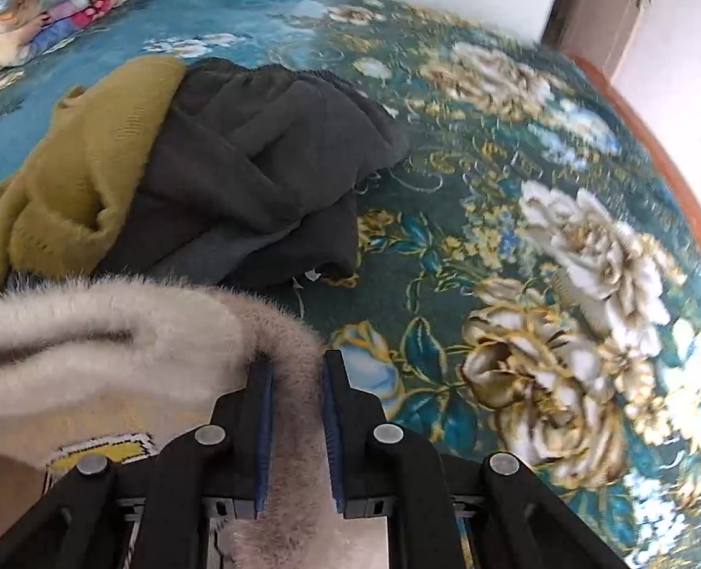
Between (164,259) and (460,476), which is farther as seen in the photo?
(164,259)

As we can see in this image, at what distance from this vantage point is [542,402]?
1.049 ft

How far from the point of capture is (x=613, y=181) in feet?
1.916

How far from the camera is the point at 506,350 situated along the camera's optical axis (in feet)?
1.136

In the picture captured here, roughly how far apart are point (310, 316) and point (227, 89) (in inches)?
9.39

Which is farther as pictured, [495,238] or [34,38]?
[34,38]

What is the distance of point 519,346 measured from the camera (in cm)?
35.1

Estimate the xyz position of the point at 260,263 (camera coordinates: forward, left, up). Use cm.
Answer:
(29.7, 7.1, 1.6)

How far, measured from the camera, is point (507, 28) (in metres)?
1.215

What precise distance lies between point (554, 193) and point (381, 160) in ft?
1.047

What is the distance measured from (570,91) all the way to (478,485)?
3.584 ft

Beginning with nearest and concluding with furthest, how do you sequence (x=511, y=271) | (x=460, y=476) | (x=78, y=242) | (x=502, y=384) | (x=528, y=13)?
(x=460, y=476), (x=78, y=242), (x=502, y=384), (x=511, y=271), (x=528, y=13)

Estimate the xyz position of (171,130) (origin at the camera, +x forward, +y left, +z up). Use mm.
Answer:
(269, 144, 127)

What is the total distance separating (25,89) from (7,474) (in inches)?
29.65

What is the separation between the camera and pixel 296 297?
344mm

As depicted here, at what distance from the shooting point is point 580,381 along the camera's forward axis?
0.340m

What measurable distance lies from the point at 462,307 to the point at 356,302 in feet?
0.353

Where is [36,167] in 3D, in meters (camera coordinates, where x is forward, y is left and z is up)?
(0.210, 0.240, 0.090)

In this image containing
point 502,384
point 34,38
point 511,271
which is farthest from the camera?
point 34,38

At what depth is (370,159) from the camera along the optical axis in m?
0.346

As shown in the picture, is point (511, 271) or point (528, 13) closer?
point (511, 271)

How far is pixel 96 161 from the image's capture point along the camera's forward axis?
20.8 cm

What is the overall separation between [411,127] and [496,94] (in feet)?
0.972
